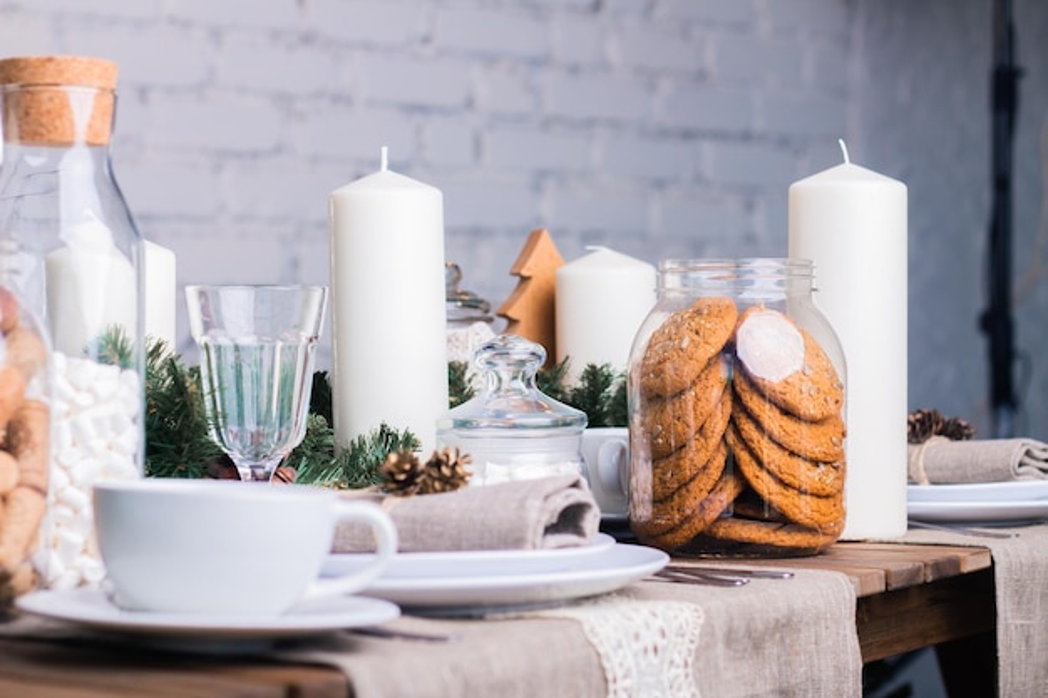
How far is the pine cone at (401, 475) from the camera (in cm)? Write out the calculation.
Opposite edges: (402, 449), (402, 497)
Actual size ≈ 2.5 cm
Size in the image = 497 - 449 = 48 px
Focal length ≈ 2620 px
Distance from the camera = focal length · actual size / size in the image = 2620 · 2.5 / 48 = 136.5 cm
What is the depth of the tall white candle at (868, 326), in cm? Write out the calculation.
Opposite edges: (846, 144), (843, 540)
Actual size ≈ 24.7 cm
Size in the image = √((846 - 843)² + (540 - 144)²) = 396 px
Distance from the camera = focal length · actual size / size in the image = 2620 · 24.7 / 396 = 163.4 cm
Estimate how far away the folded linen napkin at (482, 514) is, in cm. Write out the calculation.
Opposite edges: (334, 534), (599, 509)
Actual size ≈ 13.3 cm
Size in the image = √((599 - 334)² + (534 - 509)²) = 266 px
Distance from the camera = focal length · actual size / size in the image = 2620 · 13.3 / 266 = 131.0 cm
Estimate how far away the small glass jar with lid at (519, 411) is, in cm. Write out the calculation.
Opposite edges: (438, 421), (587, 421)
Actual size ≈ 8.5 cm
Size in the image = 587 - 438 = 149 px
Distance from the camera = focal length · actual size / size in the image = 2620 · 8.5 / 149 = 149.5 cm
